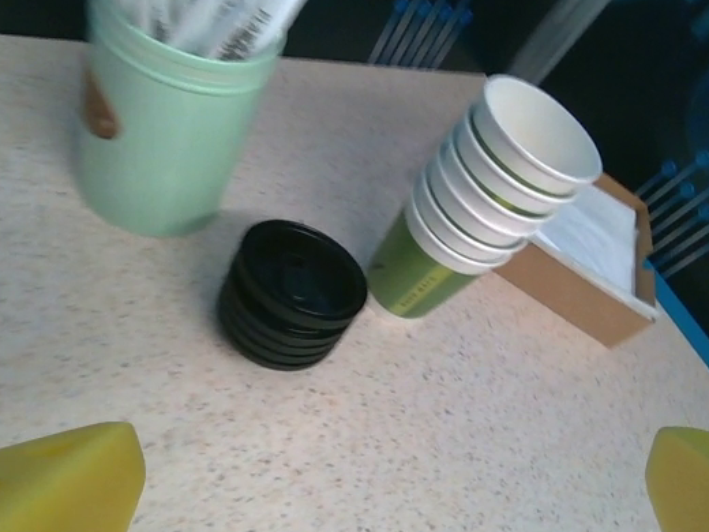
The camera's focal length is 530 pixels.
z offset the surface at 570,135 from the surface at 60,460 = 27 cm.
depth reading for the surface at 231,516 = 31 cm.
further back: the surface at 291,521 or the surface at 490,2 = The surface at 490,2.
the surface at 231,516 distance from the surface at 60,460 = 26 cm.
line length the surface at 438,523 to the surface at 259,407 = 14 cm.
